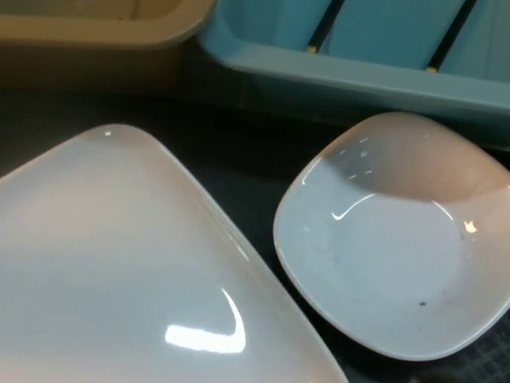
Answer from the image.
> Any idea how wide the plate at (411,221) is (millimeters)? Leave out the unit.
125
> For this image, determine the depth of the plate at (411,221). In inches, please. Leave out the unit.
14.9
